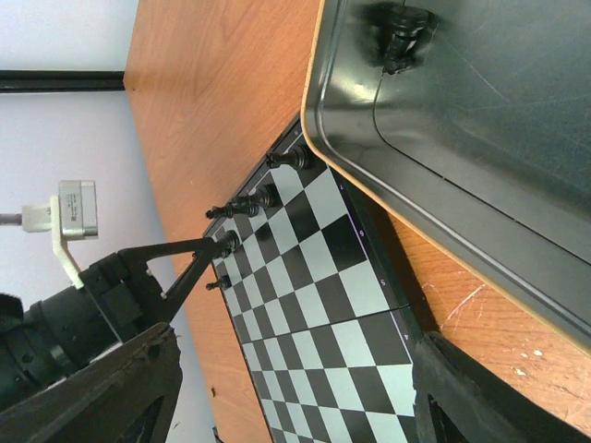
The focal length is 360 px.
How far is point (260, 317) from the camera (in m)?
0.361
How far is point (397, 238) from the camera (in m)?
0.216
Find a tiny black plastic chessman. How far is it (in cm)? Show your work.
Pixel: (296, 157)
Edge pixels: (267, 165), (309, 155)
Size in pixels = √((309 - 267)² + (165 - 155)²) = 43 px
True size ≈ 3.0 cm
Distance from the camera = focal length · true size / size in pixels = 360 · 3.0 / 43 = 25.1 cm
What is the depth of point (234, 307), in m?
0.416
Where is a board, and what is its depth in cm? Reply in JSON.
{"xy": [319, 304], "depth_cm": 27.1}
